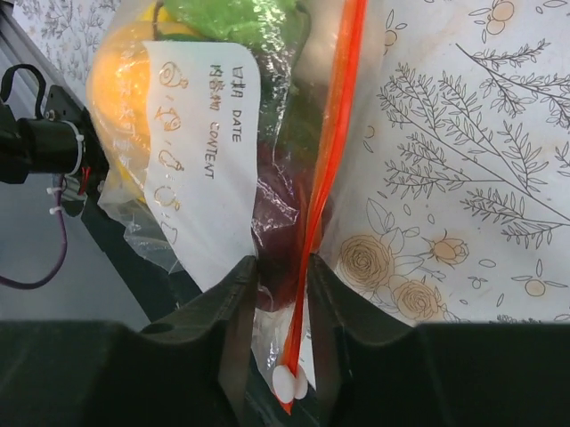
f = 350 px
[INFO] end effector to the white label at x=202, y=106 axial: 1.4 inches.
[INFO] the orange zip strip at x=335, y=138 horizontal side vs hand: Right.
[INFO] the white label at x=202, y=106 horizontal side vs hand: Left.
